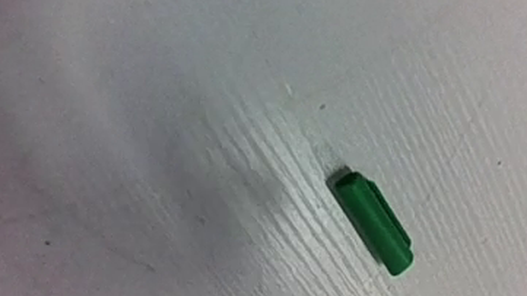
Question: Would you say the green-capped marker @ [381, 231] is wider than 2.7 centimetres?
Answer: Nope

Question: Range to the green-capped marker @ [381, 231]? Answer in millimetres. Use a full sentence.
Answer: The green-capped marker @ [381, 231] is at a depth of 175 millimetres.

